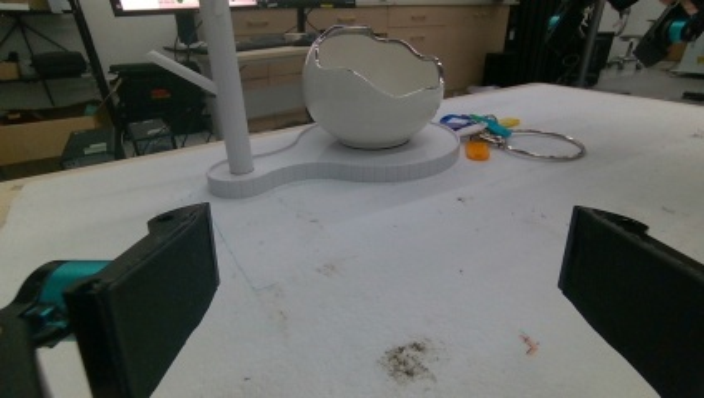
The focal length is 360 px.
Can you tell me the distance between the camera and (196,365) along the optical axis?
0.505ft

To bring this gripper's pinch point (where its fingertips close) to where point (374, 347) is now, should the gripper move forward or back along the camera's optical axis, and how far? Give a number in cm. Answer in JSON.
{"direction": "forward", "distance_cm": 4.7}

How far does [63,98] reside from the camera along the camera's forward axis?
2379 millimetres

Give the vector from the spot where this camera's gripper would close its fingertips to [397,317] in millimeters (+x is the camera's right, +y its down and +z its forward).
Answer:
(13, 50, 62)

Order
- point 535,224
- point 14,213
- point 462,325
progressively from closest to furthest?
point 462,325 → point 535,224 → point 14,213

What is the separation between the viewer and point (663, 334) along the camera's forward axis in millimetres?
64

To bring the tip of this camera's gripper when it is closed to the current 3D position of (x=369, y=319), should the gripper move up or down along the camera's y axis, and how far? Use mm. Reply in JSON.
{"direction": "down", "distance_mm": 51}

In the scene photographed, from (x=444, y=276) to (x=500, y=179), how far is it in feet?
0.484

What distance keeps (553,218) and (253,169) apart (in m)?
0.238

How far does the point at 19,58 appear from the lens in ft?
7.455

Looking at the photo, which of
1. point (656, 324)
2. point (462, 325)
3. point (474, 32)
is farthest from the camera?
point (474, 32)

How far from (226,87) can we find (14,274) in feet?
0.581

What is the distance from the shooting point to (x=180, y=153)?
15.41 inches

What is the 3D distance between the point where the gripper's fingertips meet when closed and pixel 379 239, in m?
0.123

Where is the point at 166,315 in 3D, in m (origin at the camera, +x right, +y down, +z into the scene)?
(-0.034, 0.022, 0.066)

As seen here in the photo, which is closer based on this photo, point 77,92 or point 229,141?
point 229,141

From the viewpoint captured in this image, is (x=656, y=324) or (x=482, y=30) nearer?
(x=656, y=324)

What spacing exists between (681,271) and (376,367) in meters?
0.118

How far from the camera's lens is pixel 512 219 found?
253 millimetres

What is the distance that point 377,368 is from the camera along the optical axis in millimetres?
150

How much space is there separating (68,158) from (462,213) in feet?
4.691

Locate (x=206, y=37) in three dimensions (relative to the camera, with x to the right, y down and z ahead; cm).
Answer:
(-10.4, -11.6, 25.6)

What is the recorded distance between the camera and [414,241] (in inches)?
9.15

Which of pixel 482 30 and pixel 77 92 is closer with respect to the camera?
pixel 77 92

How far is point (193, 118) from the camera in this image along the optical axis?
96.70 inches

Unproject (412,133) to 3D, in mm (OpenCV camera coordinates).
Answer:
(57, -62, 341)

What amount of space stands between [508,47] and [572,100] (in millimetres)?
2993
